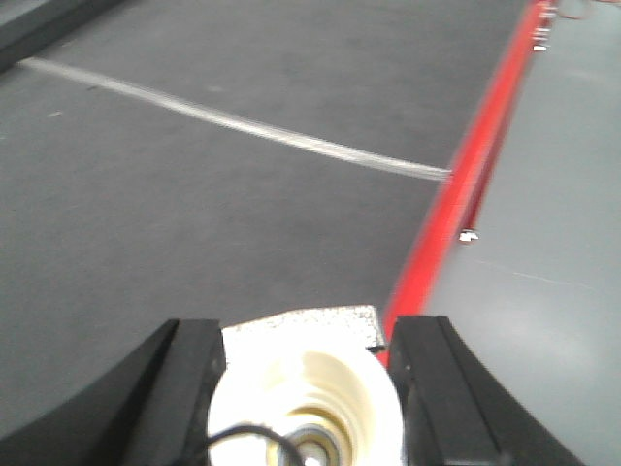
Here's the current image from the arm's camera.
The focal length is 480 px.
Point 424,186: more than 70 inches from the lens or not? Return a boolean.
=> False
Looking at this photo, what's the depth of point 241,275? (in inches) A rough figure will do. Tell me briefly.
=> Looking through the camera, point 241,275 is about 23 inches away.
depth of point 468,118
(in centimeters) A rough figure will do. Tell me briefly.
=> The distance between the lens and point 468,118 is 76 centimeters.
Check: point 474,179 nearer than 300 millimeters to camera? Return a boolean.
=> False
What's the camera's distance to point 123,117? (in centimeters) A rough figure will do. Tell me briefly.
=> In camera coordinates, point 123,117 has a depth of 84 centimeters.
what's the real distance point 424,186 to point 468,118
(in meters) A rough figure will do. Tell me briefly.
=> A straight line from point 424,186 to point 468,118 would be 0.17 meters long.
